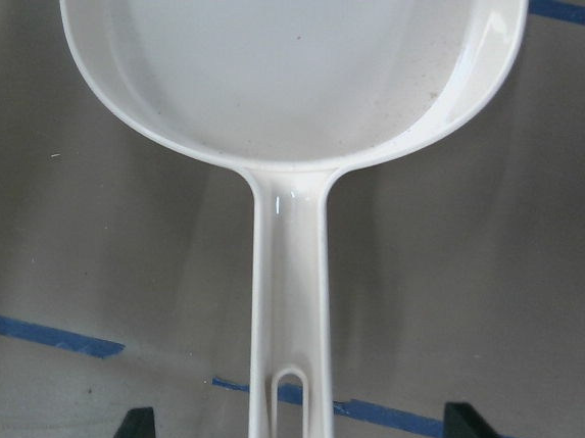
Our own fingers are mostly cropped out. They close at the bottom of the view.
the handle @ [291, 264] fingertip range ... 5.4 cm
